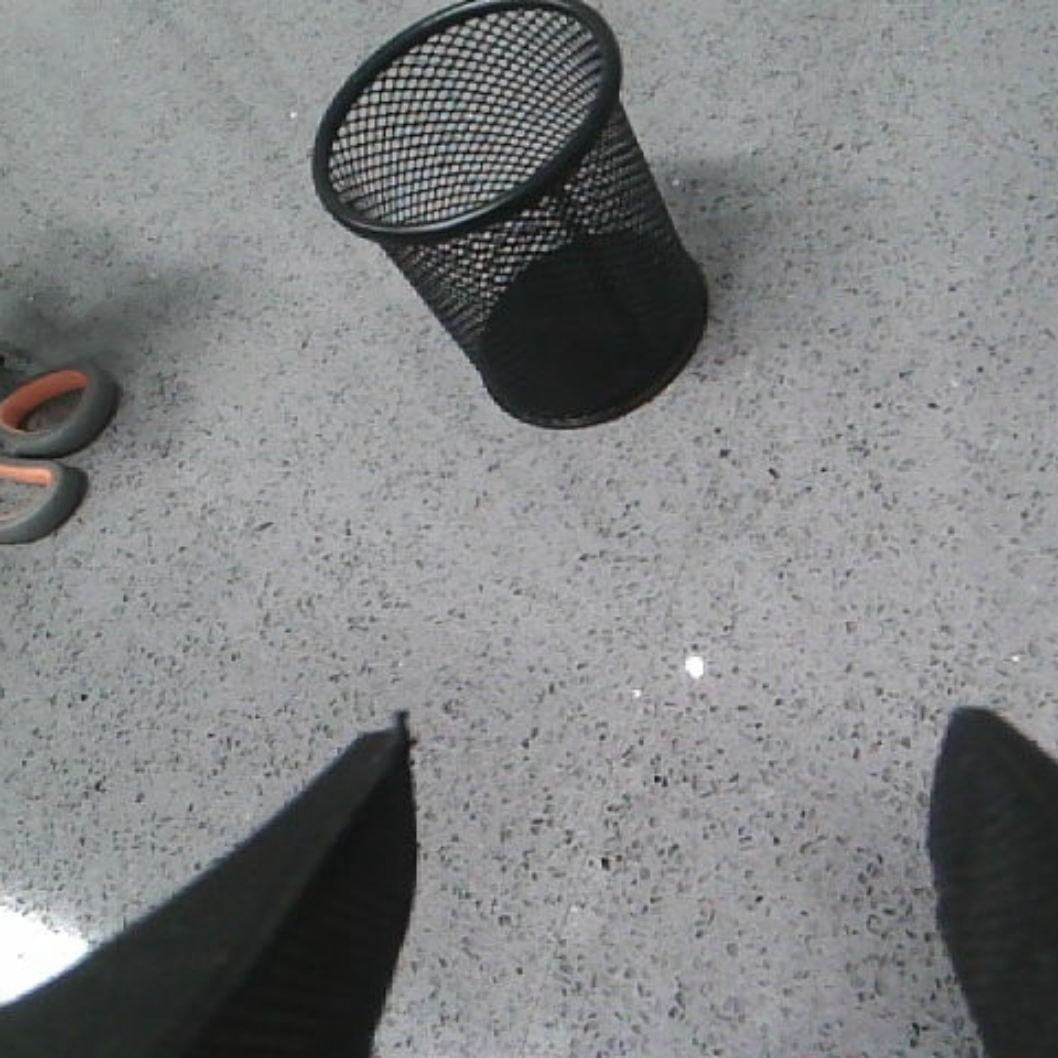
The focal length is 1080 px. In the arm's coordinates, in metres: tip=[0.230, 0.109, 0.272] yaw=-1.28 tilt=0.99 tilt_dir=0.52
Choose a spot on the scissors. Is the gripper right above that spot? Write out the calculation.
Scissors: at (14, 452)
Going straight down, the gripper lands at: (913, 1014)
Offset right in the image ≈ -0.310 m
Offset up in the image ≈ 0.218 m
Image right, in the arm's axes = (cos(yaw), sin(yaw)) = (cos(-1.28), sin(-1.28)) = (0.287, -0.958)
Image up, in the arm's axes = (-sin(yaw), cos(yaw)) = (0.958, 0.287)
Move = offset right · image right + offset up · image up = -0.310 · (0.287, -0.958) + 0.218 · (0.958, 0.287) = (0.120, 0.360) m
Goal = tip + move = (0.230, 0.109) + (0.120, 0.360) = (0.350, 0.469) m
Distance to move = √(0.120² + 0.360²) = 0.379 m
Lined up (within 0.02 m)? 0.379 ≥ 0.02, so no
